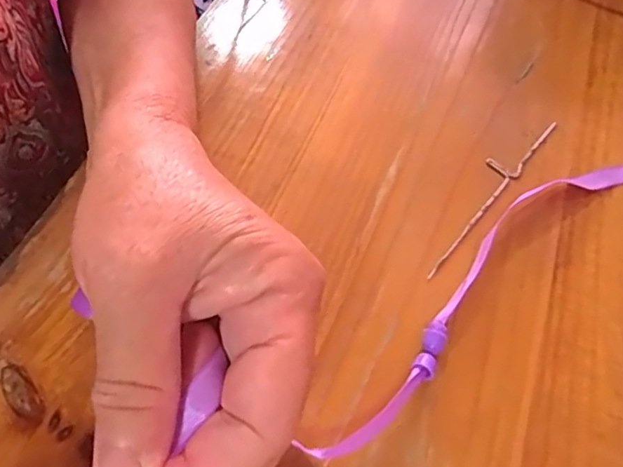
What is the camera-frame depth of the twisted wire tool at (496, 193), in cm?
27.6
